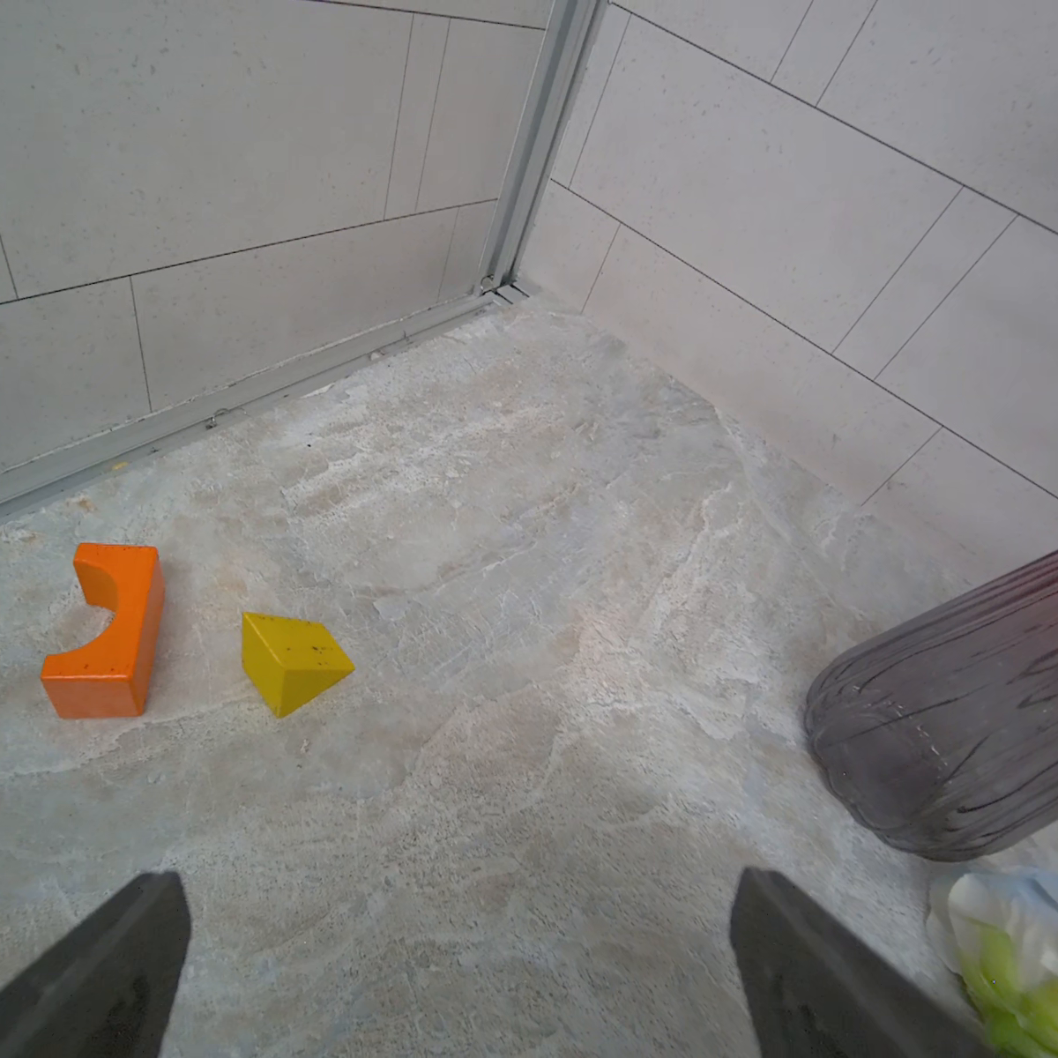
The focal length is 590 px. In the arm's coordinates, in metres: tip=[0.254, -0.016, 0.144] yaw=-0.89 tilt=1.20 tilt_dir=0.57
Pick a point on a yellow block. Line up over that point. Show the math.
Yellow block: pixel (294, 659)
Going straight down, the gripper lands at: (339, 998)
Offset right in the image ≈ -0.035 m
Offset up in the image ≈ 0.099 m
Image right, in the arm's axes = (cos(yaw), sin(yaw)) = (cos(-0.89), sin(-0.89)) = (0.629, -0.777)
Image up, in the arm's axes = (-sin(yaw), cos(yaw)) = (0.777, 0.629)
Move = offset right × image right + offset up × image up = -0.035 × (0.629, -0.777) + 0.099 × (0.777, 0.629) = (0.055, 0.089) m
Goal = tip + move = (0.254, -0.016) + (0.055, 0.089) = (0.309, 0.073) m
Distance to move = √(0.055² + 0.089²) = 0.105 m
Lined up before moving (within 0.02 m)? 0.105 ≥ 0.02, so no
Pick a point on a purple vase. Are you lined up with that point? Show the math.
Purple vase: pixel (1017, 699)
Going straight down, the gripper lands at: (339, 998)
Offset right in the image ≈ 0.255 m
Offset up in the image ≈ 0.095 m
Image right, in the arm's axes = (cos(yaw), sin(yaw)) = (cos(-0.89), sin(-0.89)) = (0.629, -0.777)
Image up, in the arm's axes = (-sin(yaw), cos(yaw)) = (0.777, 0.629)
Move = offset right × image right + offset up × image up = 0.255 × (0.629, -0.777) + 0.095 × (0.777, 0.629) = (0.234, -0.138) m
Goal = tip + move = (0.254, -0.016) + (0.234, -0.138) = (0.488, -0.154) m
Distance to move = √(0.234² + (-0.138)²) = 0.272 m
Lined up (within 0.02 m)? 0.272 ≥ 0.02, so no
